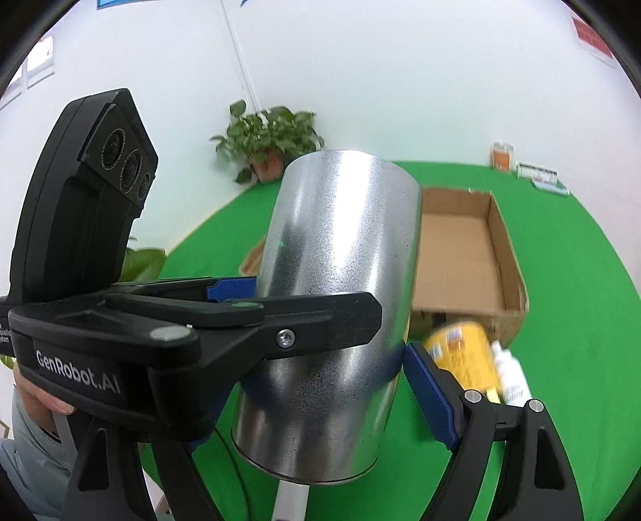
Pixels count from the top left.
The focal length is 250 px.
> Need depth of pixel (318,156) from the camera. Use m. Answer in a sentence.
Along the camera's viewing axis, pixel (318,156) is 0.099 m out.
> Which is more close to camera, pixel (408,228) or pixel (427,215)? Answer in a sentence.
For pixel (408,228) versus pixel (427,215), closer to the camera is pixel (408,228).
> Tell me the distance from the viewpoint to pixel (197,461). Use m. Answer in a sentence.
The image puts pixel (197,461) at a depth of 0.267 m.
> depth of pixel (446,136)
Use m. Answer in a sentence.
Pixel (446,136) sits 0.723 m from the camera.
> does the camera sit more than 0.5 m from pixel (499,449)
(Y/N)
N
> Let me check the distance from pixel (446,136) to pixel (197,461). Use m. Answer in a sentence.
The actual distance between pixel (446,136) and pixel (197,461) is close to 1.131 m.
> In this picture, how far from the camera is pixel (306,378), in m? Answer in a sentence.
From the lens, pixel (306,378) is about 0.088 m away.
